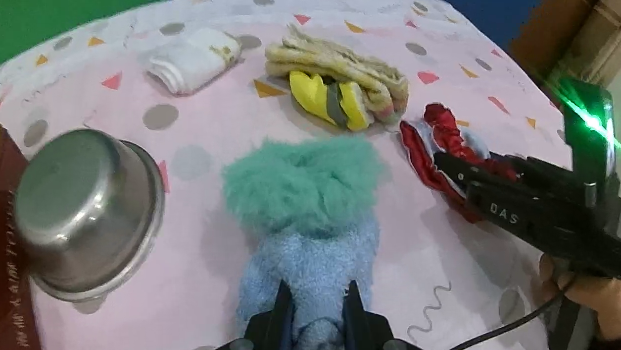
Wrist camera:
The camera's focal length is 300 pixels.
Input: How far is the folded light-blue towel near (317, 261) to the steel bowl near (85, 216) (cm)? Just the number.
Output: 13.2
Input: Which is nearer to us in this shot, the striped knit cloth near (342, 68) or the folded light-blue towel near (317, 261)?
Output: folded light-blue towel
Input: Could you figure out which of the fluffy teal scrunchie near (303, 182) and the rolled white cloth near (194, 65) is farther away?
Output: rolled white cloth
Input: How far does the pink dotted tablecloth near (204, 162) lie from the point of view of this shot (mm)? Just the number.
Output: 210
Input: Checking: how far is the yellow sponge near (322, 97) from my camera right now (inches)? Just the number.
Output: 8.7
